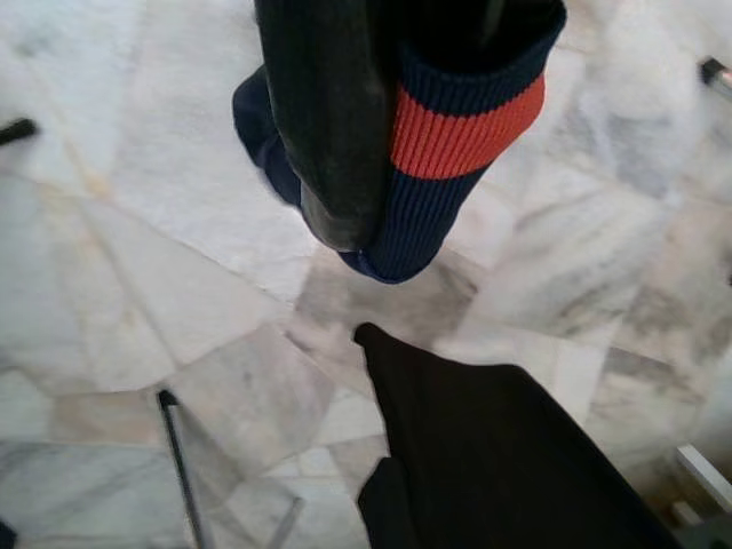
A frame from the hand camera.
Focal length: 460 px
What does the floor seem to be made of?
It seems to be made of pieces of marble or similar stone.
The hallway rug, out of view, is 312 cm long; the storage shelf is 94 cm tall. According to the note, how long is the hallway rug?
312 cm
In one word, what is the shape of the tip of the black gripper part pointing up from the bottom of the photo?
Rounded
How much distance lies between pixel (211, 257) and the navy garment at pixel (459, 125), point to point? Reply in plain English.
My estimate is 71.3 cm.
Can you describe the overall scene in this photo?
A navy ribbed knit item with a bright contrasting band hangs beside a dark gripper part above a pale, patchwork stone floor. Another black gripper part reaches in from the bottom, and a few thin rods with dark tips are visible around the edges.
I wonder if the navy garment at pixel (459, 125) is further away from the camera than pixel (277, 376).
No
